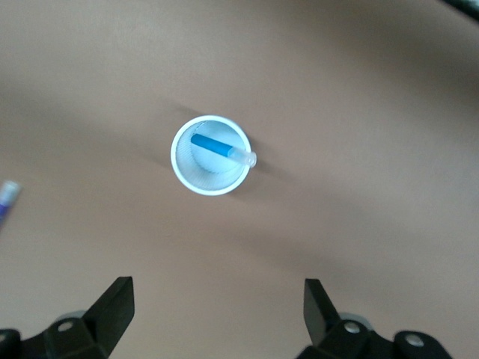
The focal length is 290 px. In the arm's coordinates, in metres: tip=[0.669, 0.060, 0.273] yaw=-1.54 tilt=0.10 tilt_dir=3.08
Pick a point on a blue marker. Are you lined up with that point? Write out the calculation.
Blue marker: at (10, 188)
Spot straight below the gripper: (233, 182)
Error right in the picture ≈ -0.335 m
Error up in the picture ≈ -0.007 m
Picture right, in the arm's axes = (cos(yaw), sin(yaw)) = (cos(-1.54), sin(-1.54)) = (0.031, -1.000)
Picture up, in the arm's axes = (-sin(yaw), cos(yaw)) = (1.000, 0.031)
Move = error right × picture right + error up × picture up = -0.335 × (0.031, -1.000) + (-0.007) × (1.000, 0.031) = (-0.017, 0.335) m
Goal = tip + move = (0.669, 0.060) + (-0.017, 0.335) = (0.652, 0.395) m
Length of the move = √((-0.017)² + 0.335²) = 0.335 m
Lined up (within 0.02 m)? 0.335 ≥ 0.02, so no
